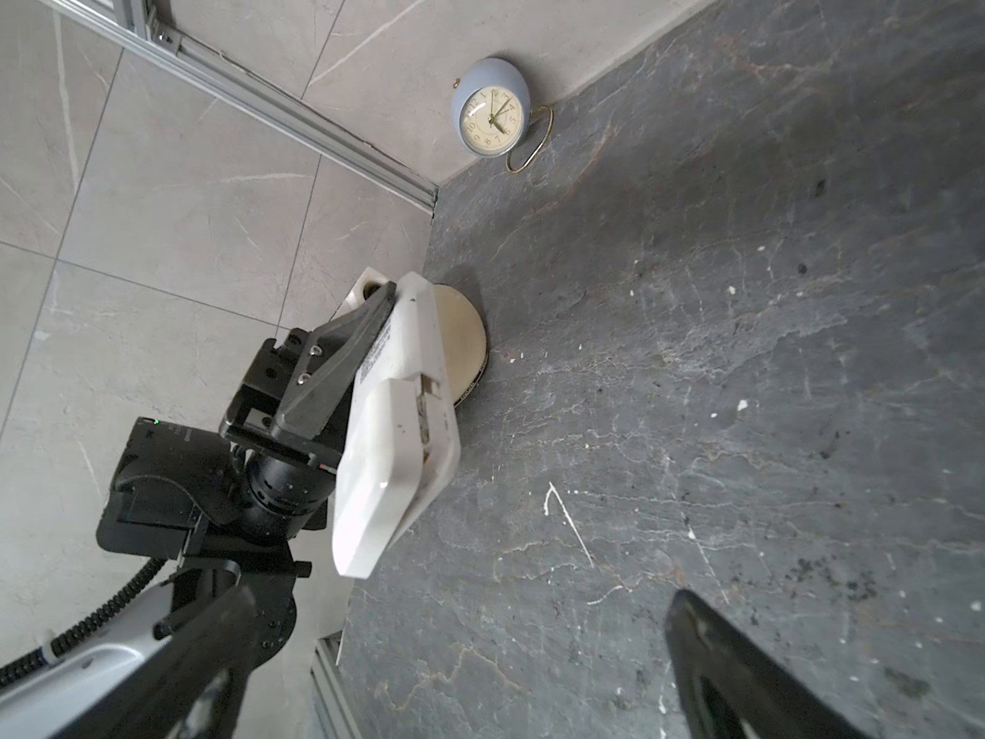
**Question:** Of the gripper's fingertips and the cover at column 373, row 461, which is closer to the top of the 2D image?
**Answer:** the cover at column 373, row 461

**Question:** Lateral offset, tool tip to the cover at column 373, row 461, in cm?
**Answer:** left by 2

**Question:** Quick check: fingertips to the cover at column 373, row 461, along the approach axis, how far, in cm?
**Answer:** 3

